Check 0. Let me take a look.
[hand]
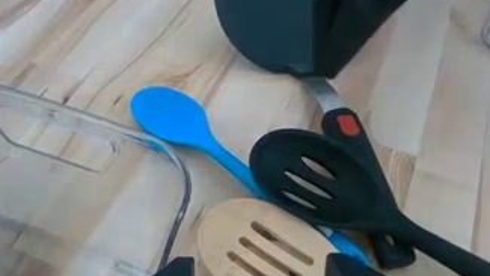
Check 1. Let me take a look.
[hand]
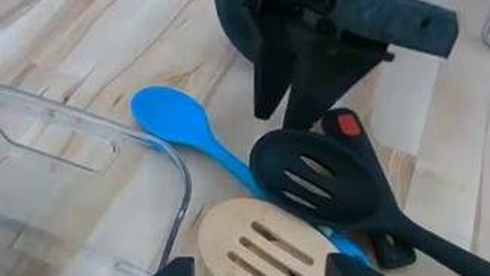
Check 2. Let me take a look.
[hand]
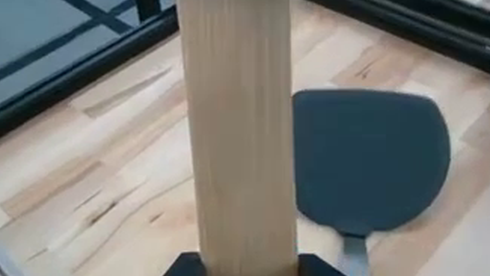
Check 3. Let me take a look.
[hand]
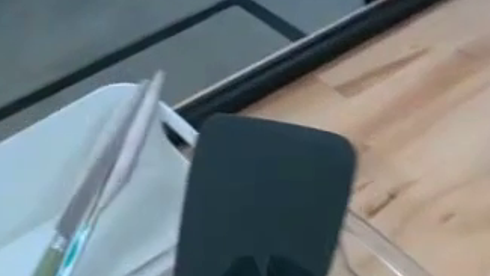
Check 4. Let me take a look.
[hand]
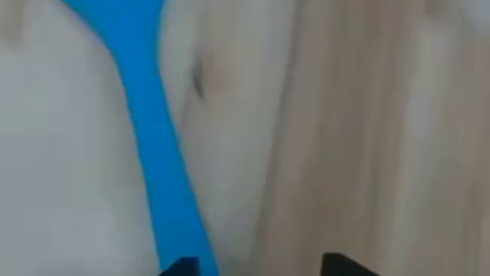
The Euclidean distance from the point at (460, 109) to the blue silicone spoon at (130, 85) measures 9.3 cm.
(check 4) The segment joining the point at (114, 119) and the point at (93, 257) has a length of 3.9 cm.
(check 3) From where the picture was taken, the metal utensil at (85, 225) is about 29.1 cm away.
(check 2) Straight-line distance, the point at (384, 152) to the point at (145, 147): 20.4 cm.
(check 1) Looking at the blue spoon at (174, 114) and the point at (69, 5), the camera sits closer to the blue spoon at (174, 114).
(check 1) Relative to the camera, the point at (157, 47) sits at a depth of 42.1 cm.
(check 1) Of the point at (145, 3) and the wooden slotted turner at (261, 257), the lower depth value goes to the wooden slotted turner at (261, 257).
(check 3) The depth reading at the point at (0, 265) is 32.8 cm.
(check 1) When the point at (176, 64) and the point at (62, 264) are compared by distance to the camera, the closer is the point at (62, 264).
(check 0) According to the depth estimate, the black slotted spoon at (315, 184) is 29.7 cm from the camera.
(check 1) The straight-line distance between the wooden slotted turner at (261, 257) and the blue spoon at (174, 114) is 12.8 cm.
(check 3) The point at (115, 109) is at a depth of 33.3 cm.
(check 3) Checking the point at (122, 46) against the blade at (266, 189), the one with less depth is the blade at (266, 189).
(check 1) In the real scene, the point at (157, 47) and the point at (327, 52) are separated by 19.0 cm, point to point.
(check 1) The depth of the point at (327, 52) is 27.6 cm.
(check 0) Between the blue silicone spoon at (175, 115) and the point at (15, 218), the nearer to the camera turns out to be the point at (15, 218).
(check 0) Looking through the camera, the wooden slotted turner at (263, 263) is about 27.0 cm away.
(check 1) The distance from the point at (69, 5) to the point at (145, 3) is 6.9 cm.
